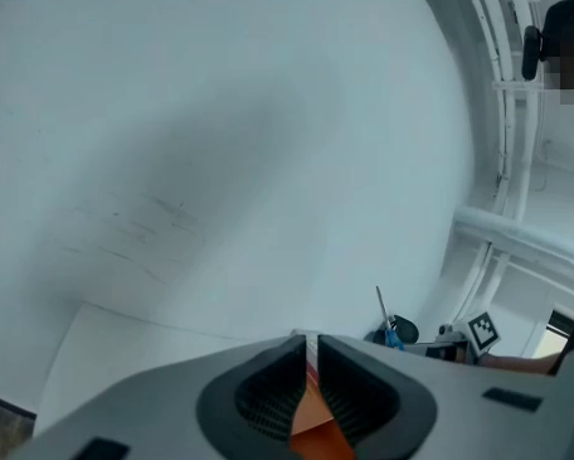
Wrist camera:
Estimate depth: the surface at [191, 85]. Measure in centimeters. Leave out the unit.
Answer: 31.8
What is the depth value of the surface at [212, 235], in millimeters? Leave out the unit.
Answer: 429
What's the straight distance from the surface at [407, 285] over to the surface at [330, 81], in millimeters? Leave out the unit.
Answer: 1198
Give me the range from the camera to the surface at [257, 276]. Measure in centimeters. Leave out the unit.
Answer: 51.7
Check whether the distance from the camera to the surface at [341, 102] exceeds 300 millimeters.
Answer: Yes
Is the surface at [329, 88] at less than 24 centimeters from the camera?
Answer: No
